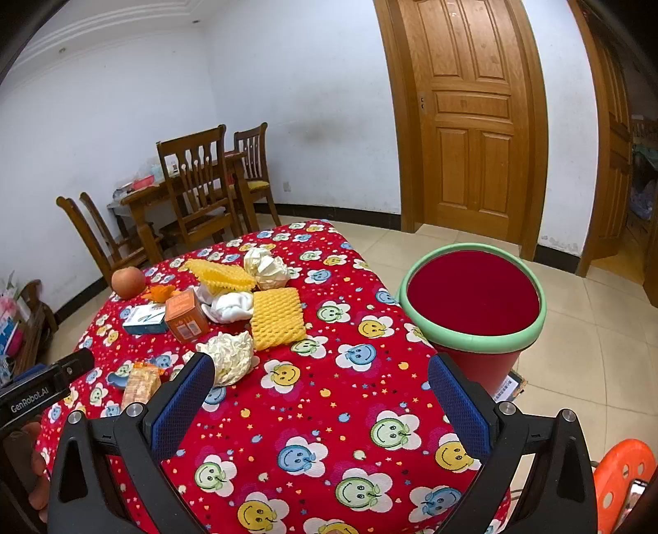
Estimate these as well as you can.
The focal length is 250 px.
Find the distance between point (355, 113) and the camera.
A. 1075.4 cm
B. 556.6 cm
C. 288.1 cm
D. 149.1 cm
D.

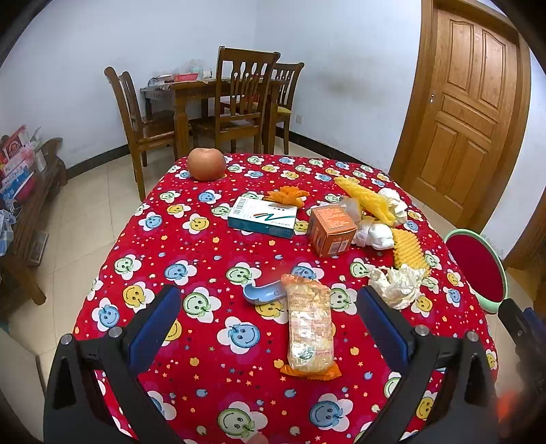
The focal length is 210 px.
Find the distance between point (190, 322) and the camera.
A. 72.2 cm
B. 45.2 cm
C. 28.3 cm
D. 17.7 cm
D.

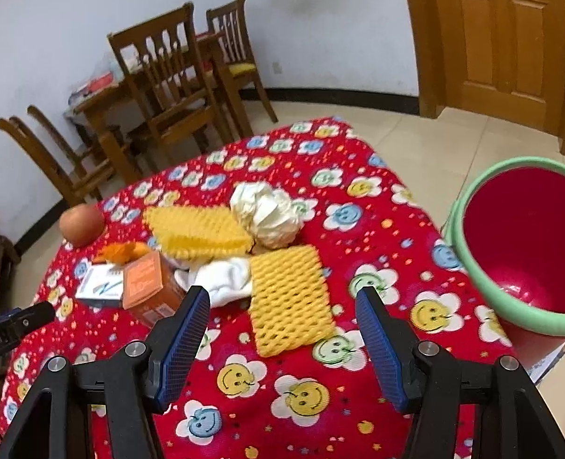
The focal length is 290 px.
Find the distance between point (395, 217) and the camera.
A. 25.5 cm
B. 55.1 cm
A.

